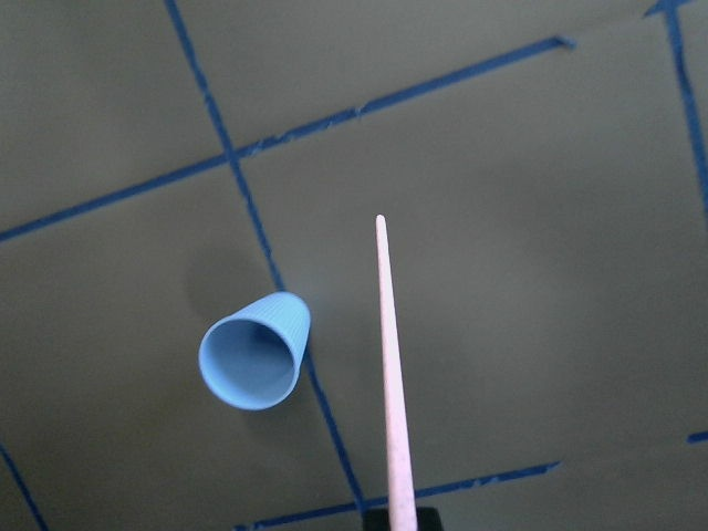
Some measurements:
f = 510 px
dist the spot at (610, 101) to the spot at (560, 493)?
[1] 73.2 cm [2] 37.6 cm
2
dist the spot at (330, 75) to the spot at (138, 404)?
[1] 65.7 cm [2] 38.9 cm [3] 23.1 cm
2
dist the spot at (202, 357) to the spot at (220, 23)?
[1] 19.1 cm [2] 27.9 cm [3] 13.1 cm [4] 40.6 cm
2
